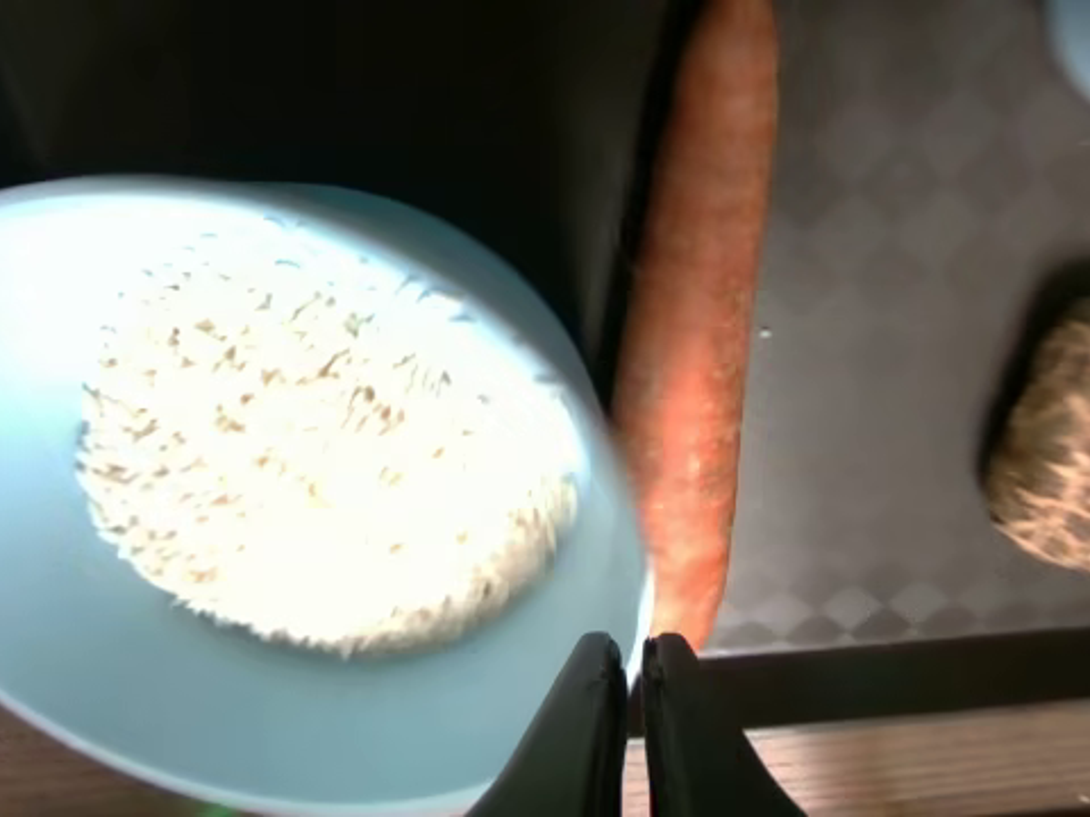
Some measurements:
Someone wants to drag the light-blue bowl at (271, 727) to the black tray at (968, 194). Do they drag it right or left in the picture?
Right.
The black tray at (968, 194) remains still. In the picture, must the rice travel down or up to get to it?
Up.
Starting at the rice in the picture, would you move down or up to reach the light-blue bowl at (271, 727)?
Down.
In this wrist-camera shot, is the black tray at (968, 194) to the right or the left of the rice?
Right.
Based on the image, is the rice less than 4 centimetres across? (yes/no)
No.
